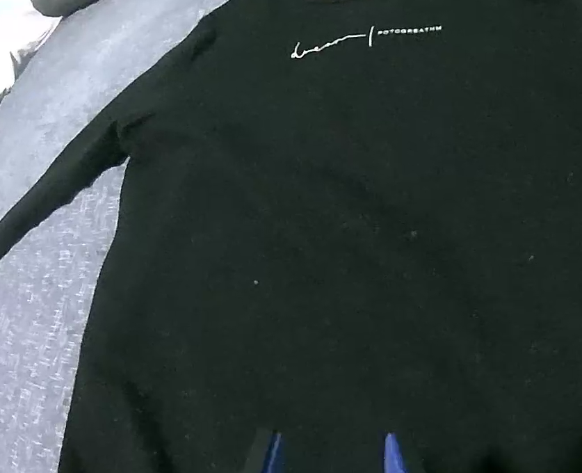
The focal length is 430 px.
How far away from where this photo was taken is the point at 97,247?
37.8 cm

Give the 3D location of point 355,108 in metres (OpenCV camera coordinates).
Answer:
(0.042, -0.090, 0.287)

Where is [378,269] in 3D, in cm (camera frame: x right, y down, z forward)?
(4.6, 1.7, 22.0)

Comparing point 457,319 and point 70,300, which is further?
point 70,300

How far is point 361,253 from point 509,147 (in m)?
0.106

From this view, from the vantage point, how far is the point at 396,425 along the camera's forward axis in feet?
0.580

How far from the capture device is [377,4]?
344 millimetres

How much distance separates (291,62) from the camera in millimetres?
347

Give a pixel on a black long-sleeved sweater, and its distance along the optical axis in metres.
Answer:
[405,204], 0.233 metres

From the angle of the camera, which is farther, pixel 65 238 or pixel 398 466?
pixel 65 238

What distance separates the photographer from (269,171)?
0.291 m

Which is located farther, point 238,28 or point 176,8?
point 176,8

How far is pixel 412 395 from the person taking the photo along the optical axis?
0.180m

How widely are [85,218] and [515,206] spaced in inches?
15.23

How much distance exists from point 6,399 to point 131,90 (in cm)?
35.8

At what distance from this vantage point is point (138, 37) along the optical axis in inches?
23.91

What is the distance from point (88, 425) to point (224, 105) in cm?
27.3

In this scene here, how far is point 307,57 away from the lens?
34.2cm
